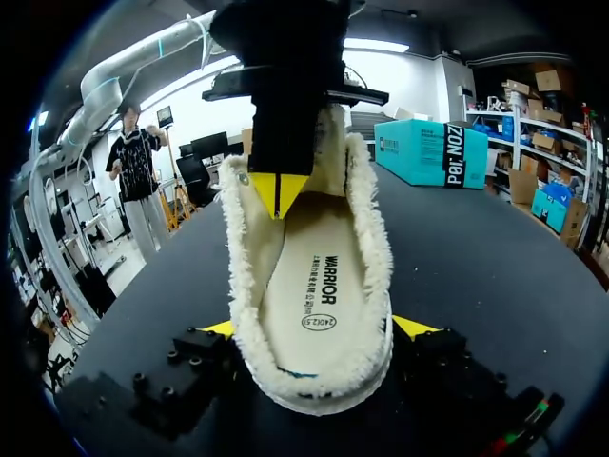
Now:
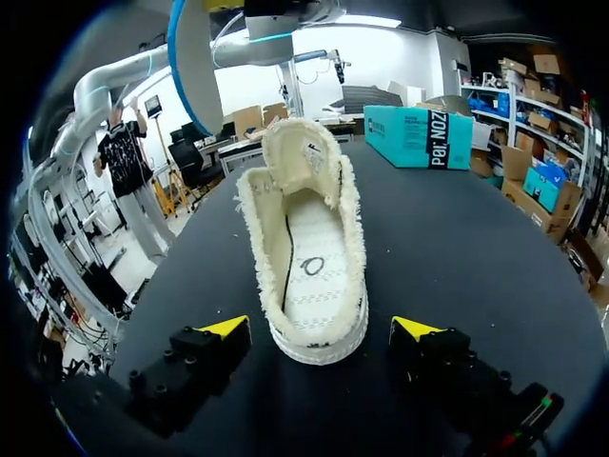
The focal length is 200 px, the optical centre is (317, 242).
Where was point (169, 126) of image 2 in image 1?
[179, 139]
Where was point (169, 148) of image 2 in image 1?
[177, 161]
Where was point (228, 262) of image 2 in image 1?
[215, 275]
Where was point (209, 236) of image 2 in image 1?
[199, 245]
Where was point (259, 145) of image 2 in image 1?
hidden
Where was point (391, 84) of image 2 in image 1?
[399, 111]
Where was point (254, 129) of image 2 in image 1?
hidden
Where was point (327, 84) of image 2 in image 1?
hidden
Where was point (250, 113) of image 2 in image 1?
hidden
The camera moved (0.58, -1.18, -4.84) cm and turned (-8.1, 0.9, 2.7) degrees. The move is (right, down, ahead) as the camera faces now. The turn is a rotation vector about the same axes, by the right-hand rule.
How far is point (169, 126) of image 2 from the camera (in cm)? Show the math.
In image 1: (179, 139)
Lens distortion: too large to triangulate
Estimated depth: about 232.8 cm
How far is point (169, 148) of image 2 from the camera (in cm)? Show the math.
In image 1: (177, 161)
Lens distortion: too large to triangulate
Estimated depth: about 179.0 cm
